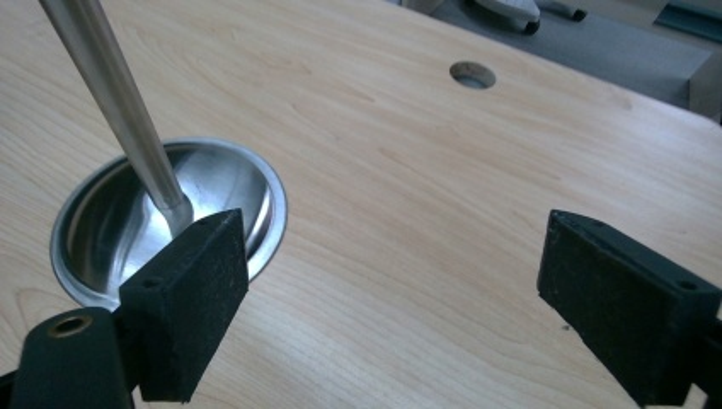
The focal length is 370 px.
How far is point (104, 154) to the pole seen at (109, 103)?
134 mm.
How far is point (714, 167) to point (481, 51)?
245 mm.
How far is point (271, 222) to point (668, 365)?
220 mm.
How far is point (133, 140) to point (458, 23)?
1824 mm.
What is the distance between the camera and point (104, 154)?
278 mm.
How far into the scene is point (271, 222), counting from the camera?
252 mm.
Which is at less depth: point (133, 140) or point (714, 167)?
Point (133, 140).
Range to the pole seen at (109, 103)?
170 mm.
